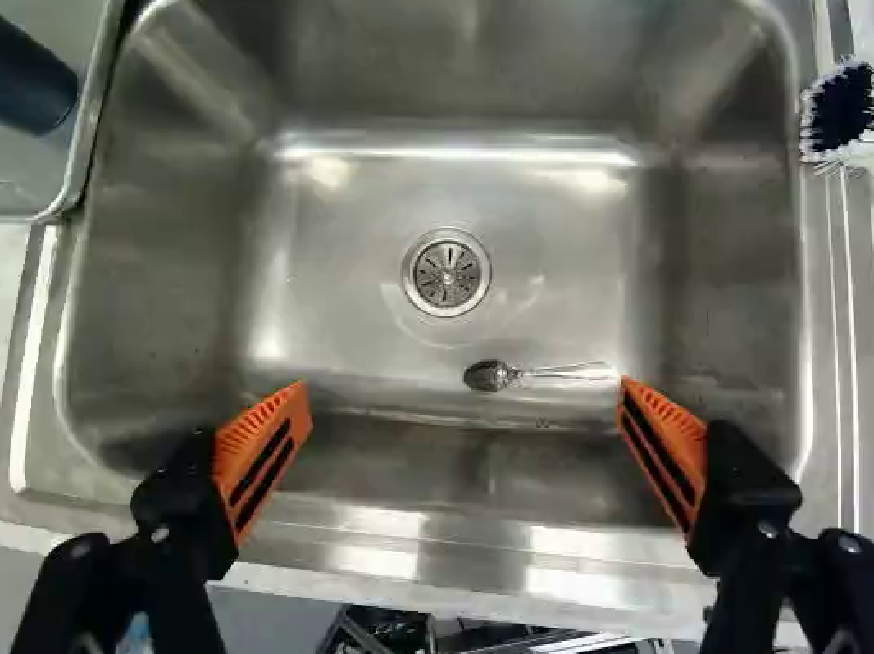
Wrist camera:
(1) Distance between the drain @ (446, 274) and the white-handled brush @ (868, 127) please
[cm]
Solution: Straight line: 36.5 centimeters.
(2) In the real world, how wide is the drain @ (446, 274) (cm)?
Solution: Just about 10.6 centimeters.
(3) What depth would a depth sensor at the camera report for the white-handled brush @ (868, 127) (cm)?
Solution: Somewhere near 22.3 centimeters.
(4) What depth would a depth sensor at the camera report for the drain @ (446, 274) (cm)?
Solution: That's 47.4 centimeters.
